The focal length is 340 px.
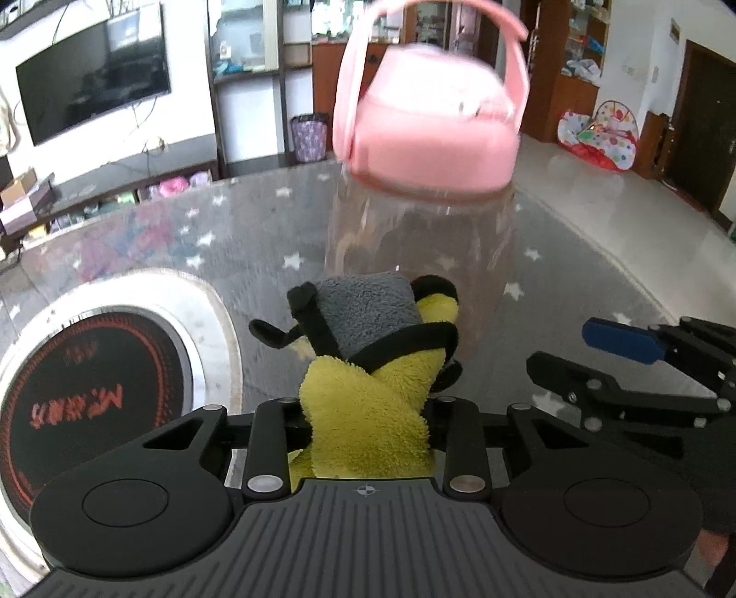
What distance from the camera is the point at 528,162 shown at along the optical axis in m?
2.565

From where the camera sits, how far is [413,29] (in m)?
1.841

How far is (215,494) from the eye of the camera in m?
0.057

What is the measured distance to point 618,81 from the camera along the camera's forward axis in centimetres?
243.1

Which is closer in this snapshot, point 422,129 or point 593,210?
point 422,129

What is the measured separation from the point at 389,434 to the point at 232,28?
1973 millimetres

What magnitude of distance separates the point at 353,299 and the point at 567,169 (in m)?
3.252

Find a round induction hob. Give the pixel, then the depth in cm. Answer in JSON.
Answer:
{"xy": [91, 394], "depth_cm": 21.5}

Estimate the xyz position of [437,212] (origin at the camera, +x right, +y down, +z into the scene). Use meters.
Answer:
(0.034, -0.043, 0.159)

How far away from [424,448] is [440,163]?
117mm

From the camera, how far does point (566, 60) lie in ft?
8.030

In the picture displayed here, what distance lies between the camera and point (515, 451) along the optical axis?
77 millimetres

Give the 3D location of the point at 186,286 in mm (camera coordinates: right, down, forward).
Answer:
(-176, -16, 307)

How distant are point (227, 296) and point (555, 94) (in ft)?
12.268

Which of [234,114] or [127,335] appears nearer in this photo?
[127,335]

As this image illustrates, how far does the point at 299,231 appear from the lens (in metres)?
0.375

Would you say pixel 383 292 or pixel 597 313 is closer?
pixel 383 292

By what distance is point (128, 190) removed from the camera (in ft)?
4.631
